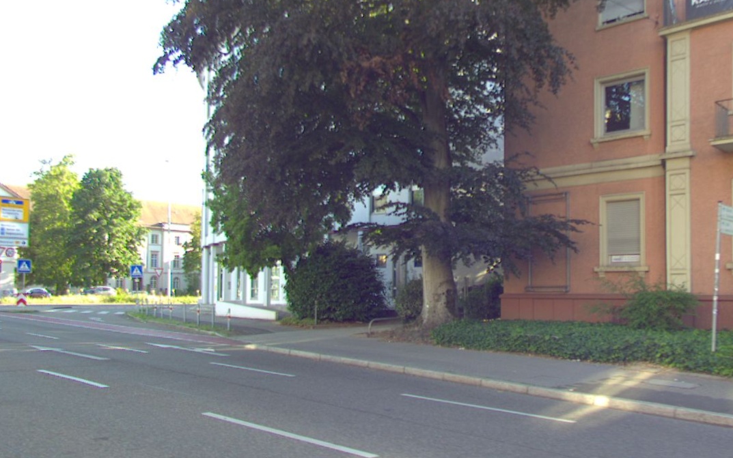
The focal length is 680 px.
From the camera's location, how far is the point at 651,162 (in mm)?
18254

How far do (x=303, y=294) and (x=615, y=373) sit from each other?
53.1 ft

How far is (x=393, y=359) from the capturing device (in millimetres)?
15141

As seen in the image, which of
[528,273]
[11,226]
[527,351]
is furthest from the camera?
[11,226]

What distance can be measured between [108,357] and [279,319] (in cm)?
1719

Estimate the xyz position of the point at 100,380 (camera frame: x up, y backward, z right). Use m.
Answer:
(-2.43, -11.41, -4.34)

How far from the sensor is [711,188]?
16565 millimetres

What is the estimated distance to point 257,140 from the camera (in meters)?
18.2

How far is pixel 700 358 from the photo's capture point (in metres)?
11.6

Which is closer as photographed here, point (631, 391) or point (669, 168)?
point (631, 391)

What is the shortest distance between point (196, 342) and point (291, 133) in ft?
25.5

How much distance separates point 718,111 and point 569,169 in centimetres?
494

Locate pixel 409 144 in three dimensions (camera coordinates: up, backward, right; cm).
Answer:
(219, -1831, 119)

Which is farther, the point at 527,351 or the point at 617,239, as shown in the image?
the point at 617,239

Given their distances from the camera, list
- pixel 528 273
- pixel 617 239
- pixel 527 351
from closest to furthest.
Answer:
pixel 527 351 → pixel 617 239 → pixel 528 273

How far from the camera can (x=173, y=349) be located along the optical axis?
730 inches

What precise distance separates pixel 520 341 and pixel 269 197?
8.37 metres

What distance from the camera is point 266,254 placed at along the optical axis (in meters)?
26.4

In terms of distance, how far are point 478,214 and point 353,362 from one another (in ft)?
17.5

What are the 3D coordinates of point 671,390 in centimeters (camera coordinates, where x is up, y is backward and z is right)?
(-248, -1036, 484)

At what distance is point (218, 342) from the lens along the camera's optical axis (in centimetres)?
2231

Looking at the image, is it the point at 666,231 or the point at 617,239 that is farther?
the point at 617,239

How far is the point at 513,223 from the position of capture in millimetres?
18176
